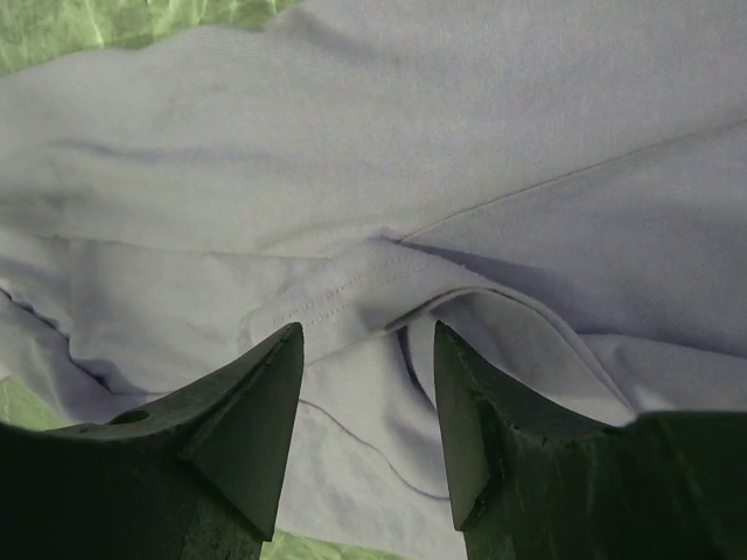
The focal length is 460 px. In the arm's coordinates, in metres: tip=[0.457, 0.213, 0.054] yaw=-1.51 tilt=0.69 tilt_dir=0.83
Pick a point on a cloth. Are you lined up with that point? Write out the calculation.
Cloth: at (517, 172)
Where the gripper would land if it went straight down: (379, 324)
Error right in the image ≈ 0.035 m
Error up in the image ≈ 0.050 m
Image right, in the arm's axes = (cos(yaw), sin(yaw)) = (cos(-1.51), sin(-1.51)) = (0.061, -0.998)
Image up, in the arm's axes = (-sin(yaw), cos(yaw)) = (0.998, 0.061)
Move = error right × image right + error up × image up = 0.035 × (0.061, -0.998) + 0.050 × (0.998, 0.061) = (0.052, -0.032) m
Target = tip + move = (0.457, 0.213) + (0.052, -0.032) = (0.509, 0.181) m
Length of the move = √(0.052² + (-0.032)²) = 0.061 m
Lined up (within 0.02 m)? 0.061 ≥ 0.02, so no
